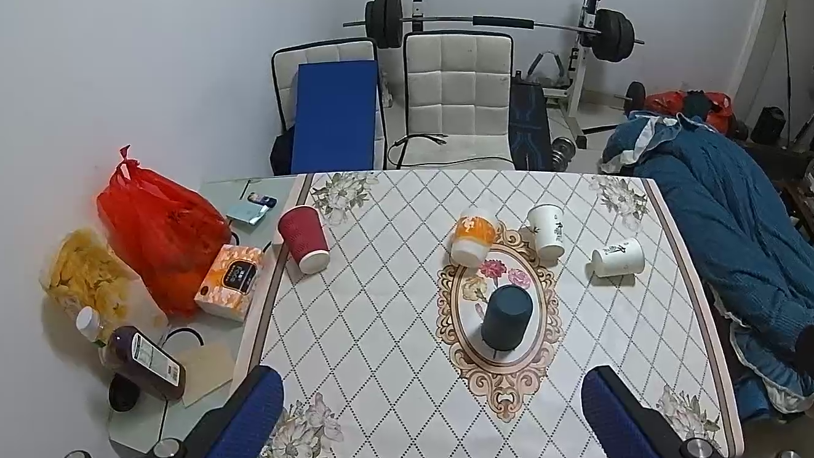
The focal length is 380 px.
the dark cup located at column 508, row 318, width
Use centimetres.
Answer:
I'd put it at 6.5 cm.
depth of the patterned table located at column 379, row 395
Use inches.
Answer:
Maybe 21.2 in.
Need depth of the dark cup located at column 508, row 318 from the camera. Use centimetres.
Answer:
Around 51.0 cm.
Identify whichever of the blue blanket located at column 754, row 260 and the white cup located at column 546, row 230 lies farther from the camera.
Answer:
The blue blanket sits farther back.
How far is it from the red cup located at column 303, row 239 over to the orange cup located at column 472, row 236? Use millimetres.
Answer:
Best guess: 297 mm.
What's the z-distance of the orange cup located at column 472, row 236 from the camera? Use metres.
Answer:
The depth is 0.637 m.
